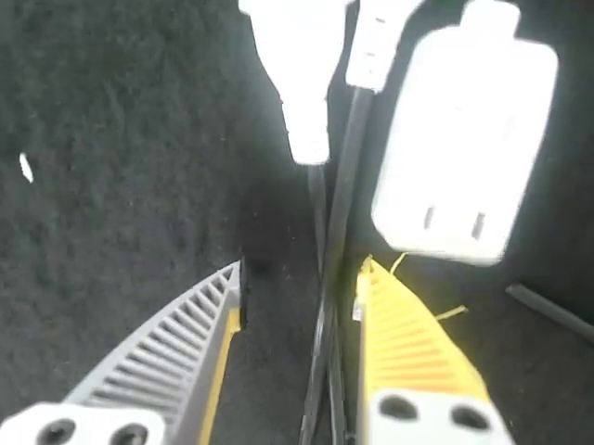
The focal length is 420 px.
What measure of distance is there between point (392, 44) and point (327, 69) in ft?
0.053

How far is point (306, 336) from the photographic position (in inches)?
5.08

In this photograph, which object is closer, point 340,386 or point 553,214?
point 553,214

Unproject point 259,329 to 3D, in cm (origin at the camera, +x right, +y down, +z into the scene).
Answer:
(-0.8, 3.4, 12.8)

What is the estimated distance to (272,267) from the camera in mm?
123

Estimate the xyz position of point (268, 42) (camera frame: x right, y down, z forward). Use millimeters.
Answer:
(-4, -40, 98)

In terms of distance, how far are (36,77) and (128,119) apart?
0.082ft

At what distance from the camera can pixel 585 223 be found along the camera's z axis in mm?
114

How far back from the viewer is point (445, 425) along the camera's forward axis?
0.071 m

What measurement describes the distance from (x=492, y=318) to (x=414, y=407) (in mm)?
63

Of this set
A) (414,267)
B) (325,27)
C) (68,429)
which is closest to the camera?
(68,429)

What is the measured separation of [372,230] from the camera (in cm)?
11.8

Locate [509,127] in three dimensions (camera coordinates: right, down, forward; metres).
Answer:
(0.047, -0.019, 0.090)

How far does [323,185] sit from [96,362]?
0.313ft

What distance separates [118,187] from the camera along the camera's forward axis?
118mm

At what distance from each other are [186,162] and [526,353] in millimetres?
116

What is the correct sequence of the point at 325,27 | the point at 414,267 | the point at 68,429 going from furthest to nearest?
the point at 414,267 > the point at 325,27 > the point at 68,429

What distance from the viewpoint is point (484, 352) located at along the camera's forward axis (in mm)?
129

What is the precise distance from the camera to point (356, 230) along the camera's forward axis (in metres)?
0.119

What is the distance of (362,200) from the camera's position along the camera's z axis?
4.56 inches

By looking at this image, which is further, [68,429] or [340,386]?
[340,386]

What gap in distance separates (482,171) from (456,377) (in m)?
0.044

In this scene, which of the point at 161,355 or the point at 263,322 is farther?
the point at 263,322
